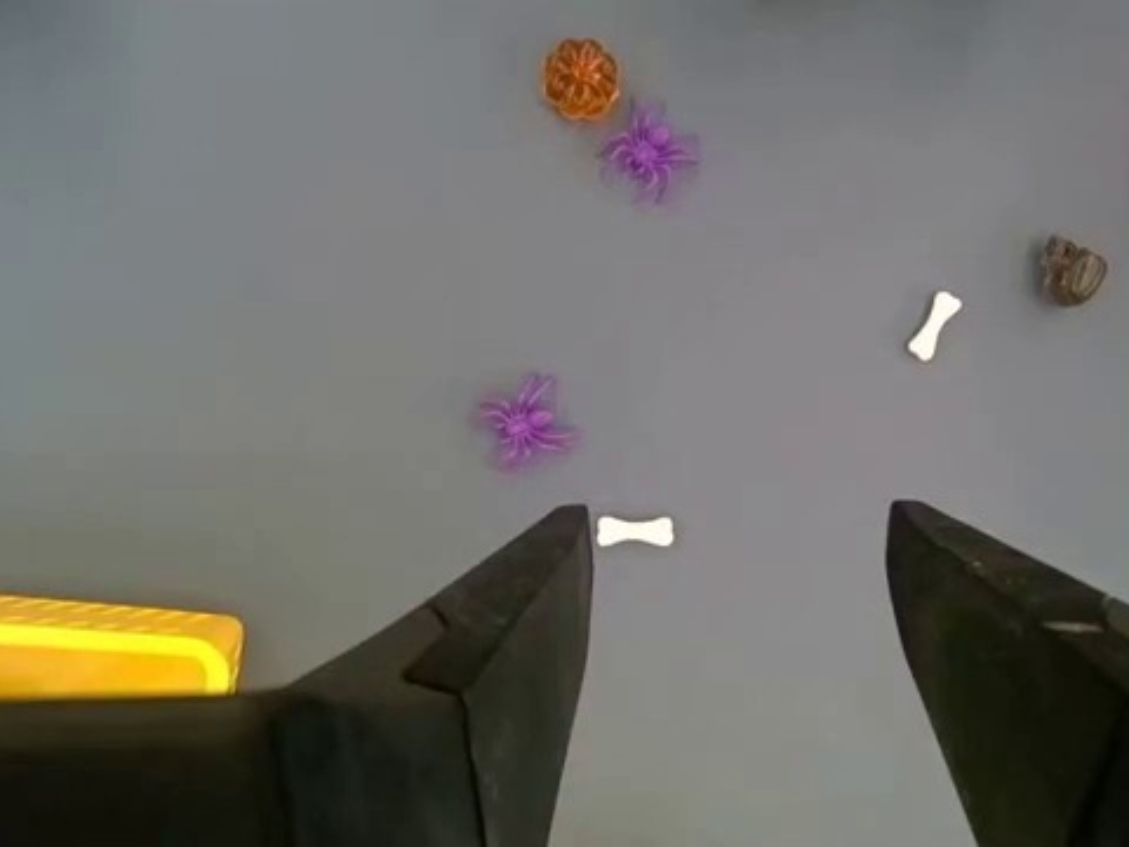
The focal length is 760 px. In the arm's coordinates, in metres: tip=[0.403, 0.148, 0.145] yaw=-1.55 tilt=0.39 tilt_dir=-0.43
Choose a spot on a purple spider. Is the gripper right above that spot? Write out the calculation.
Purple spider: at (523, 419)
Where the gripper would land: (622, 472)
Gap right in the image ~ -0.032 m
Gap up in the image ~ 0.018 m
Image right, in the arm's axes = (cos(yaw), sin(yaw)) = (cos(-1.55), sin(-1.55)) = (0.021, -1.000)
Image up, in the arm's axes = (-sin(yaw), cos(yaw)) = (1.000, 0.021)
Move = gap right * image right + gap up * image up = -0.032 * (0.021, -1.000) + 0.018 * (1.000, 0.021) = (0.017, 0.032) m
Goal = tip + move = (0.403, 0.148) + (0.017, 0.032) = (0.420, 0.180) m
Length of the move = sqrt(0.017**2 + 0.032**2) = 0.036 m
Lined up (within 0.02 m)? 0.036 >= 0.02, so no
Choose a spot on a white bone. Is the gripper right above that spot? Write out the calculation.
White bone: at (638, 535)
Where the gripper would land: (622, 472)
Gap right in the image ~ 0.006 m
Gap up in the image ~ -0.020 m
Image right, in the arm's axes = (cos(yaw), sin(yaw)) = (cos(-1.55), sin(-1.55)) = (0.021, -1.000)
Image up, in the arm's axes = (-sin(yaw), cos(yaw)) = (1.000, 0.021)
Move = gap right * image right + gap up * image up = 0.006 * (0.021, -1.000) + (-0.020) * (1.000, 0.021) = (-0.020, -0.006) m
Goal = tip + move = (0.403, 0.148) + (-0.020, -0.006) = (0.383, 0.142) m
Length of the move = sqrt((-0.020)**2 + (-0.006)**2) = 0.021 m
Lined up (within 0.02 m)? 0.021 >= 0.02, so no
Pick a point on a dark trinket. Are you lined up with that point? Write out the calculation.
Dark trinket: at (1069, 271)
Where the gripper would land: (622, 472)
Gap right in the image ~ 0.157 m
Gap up in the image ~ 0.070 m
Image right, in the arm's axes = (cos(yaw), sin(yaw)) = (cos(-1.55), sin(-1.55)) = (0.021, -1.000)
Image up, in the arm's axes = (-sin(yaw), cos(yaw)) = (1.000, 0.021)
Move = gap right * image right + gap up * image up = 0.157 * (0.021, -1.000) + 0.070 * (1.000, 0.021) = (0.073, -0.156) m
Goal = tip + move = (0.403, 0.148) + (0.073, -0.156) = (0.476, -0.008) m
Length of the move = sqrt(0.073**2 + (-0.156)**2) = 0.172 m
Lined up (within 0.02 m)? 0.172 >= 0.02, so no
